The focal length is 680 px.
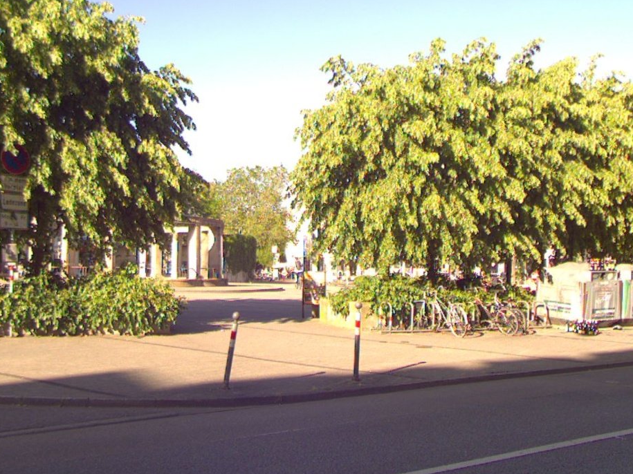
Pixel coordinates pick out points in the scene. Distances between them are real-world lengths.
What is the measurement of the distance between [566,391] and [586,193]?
10082 mm

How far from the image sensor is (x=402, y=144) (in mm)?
16049

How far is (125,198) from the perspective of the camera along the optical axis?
14285mm

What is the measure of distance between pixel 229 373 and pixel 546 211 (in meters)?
11.3

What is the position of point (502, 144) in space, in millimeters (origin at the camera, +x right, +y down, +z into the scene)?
(4633, -2208, 17573)

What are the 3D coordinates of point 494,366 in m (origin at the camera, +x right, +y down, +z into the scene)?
(2.77, 1.95, 10.87)

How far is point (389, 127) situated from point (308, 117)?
2.32 m

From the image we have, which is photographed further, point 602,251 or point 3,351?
point 602,251

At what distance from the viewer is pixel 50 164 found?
42.8 ft

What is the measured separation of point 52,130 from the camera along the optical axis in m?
12.8

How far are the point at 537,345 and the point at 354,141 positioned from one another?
624cm

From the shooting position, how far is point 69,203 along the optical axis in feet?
41.2

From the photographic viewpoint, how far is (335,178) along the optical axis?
17427mm

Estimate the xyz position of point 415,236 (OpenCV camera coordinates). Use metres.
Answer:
(2.31, 0.00, 16.30)

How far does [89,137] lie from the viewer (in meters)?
13.1

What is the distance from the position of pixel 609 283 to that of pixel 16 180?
47.1 feet

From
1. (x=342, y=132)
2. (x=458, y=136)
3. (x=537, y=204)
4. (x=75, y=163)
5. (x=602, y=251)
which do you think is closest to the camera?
(x=75, y=163)

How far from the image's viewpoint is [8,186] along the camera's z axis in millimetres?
13009

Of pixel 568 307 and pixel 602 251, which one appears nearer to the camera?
pixel 568 307

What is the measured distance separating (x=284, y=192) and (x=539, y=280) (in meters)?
7.07

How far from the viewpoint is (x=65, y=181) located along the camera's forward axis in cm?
1306

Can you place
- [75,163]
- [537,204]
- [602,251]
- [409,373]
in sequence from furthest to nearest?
[602,251] → [537,204] → [75,163] → [409,373]

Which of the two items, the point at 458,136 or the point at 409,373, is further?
the point at 458,136
